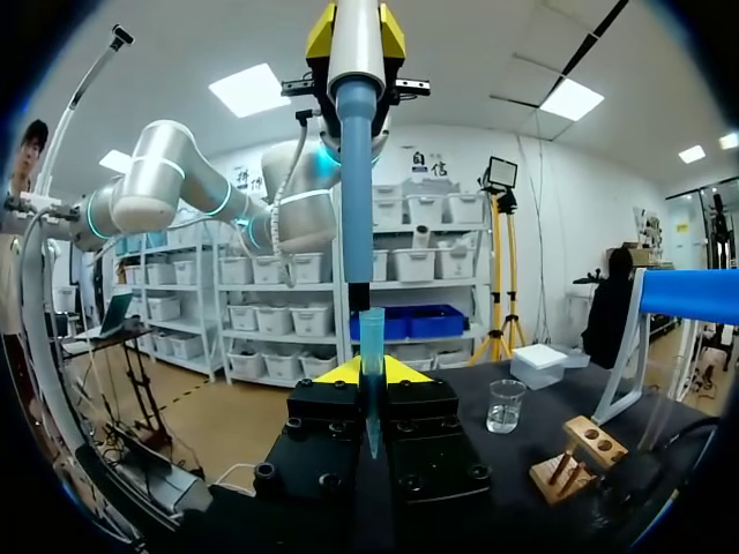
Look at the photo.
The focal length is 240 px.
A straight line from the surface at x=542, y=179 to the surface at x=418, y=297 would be 2.02 m long.
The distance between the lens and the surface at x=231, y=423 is 1.26 m.
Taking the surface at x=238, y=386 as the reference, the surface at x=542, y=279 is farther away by 0.29 m.
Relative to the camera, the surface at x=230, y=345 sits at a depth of 2.03 m.
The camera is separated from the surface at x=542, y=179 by 2.20 m.
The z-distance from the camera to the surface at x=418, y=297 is 2.29 m.
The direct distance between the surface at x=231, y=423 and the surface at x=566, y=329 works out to 3.43 m.
